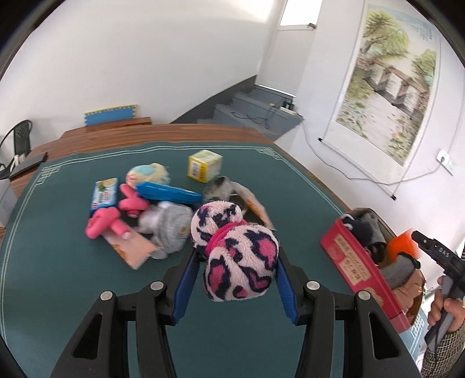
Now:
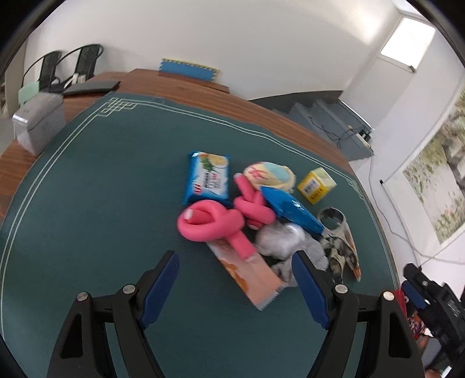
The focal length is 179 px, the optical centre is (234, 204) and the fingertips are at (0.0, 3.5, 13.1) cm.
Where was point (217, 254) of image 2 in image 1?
[109, 241]
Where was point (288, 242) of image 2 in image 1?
[157, 216]
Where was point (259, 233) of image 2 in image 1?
[139, 218]
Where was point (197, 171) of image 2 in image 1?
[94, 195]
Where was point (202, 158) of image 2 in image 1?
[98, 185]
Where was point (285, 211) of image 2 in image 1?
[149, 195]
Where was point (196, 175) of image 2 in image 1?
[94, 197]
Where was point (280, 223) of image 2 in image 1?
[154, 205]
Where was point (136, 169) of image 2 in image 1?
[65, 209]
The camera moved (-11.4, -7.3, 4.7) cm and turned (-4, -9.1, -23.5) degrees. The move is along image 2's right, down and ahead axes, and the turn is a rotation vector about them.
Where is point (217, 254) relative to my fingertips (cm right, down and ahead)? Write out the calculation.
Same point in image 1: (109, 241)
Lens distortion: too large to triangulate
Estimated depth ≈ 15.9 cm
Right of the camera ≈ -1.6 cm
Down from the camera ≈ 4.6 cm
From the fingertips = (right, down, depth) − fingertips = (-1.6, 4.6, 15.9) − (0.0, 3.5, 13.1) = (-1.6, 1.1, 2.8) cm
If I closed now, would that point be between the fingertips? no
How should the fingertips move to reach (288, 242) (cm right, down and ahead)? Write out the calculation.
Same point in image 1: (157, 216)
Lens distortion: too large to triangulate
Estimated depth ≈ 17.6 cm
Right of the camera ≈ 5.6 cm
Down from the camera ≈ 3.9 cm
From the fingertips = (right, down, depth) − fingertips = (5.6, 3.9, 17.6) − (0.0, 3.5, 13.1) = (5.6, 0.4, 4.5) cm
If I closed now, would that point be between the fingertips? no
